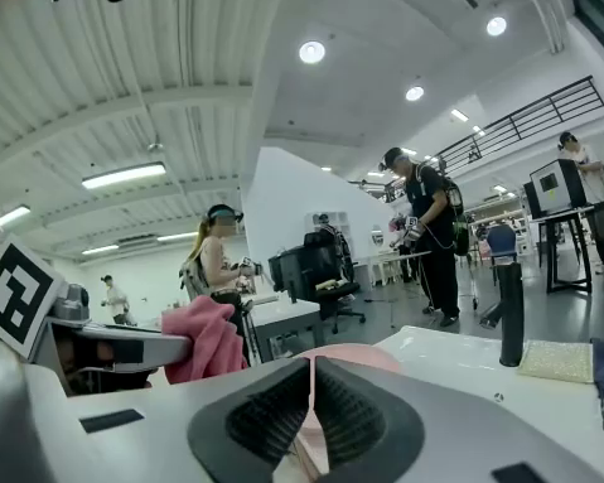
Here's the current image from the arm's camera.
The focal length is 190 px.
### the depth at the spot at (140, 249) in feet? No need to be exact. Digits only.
13

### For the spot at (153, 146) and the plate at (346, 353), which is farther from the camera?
spot at (153, 146)

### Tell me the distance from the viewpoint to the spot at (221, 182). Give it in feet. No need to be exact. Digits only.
11

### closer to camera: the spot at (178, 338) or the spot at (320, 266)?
spot at (178, 338)

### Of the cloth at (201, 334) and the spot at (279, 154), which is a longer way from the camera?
spot at (279, 154)

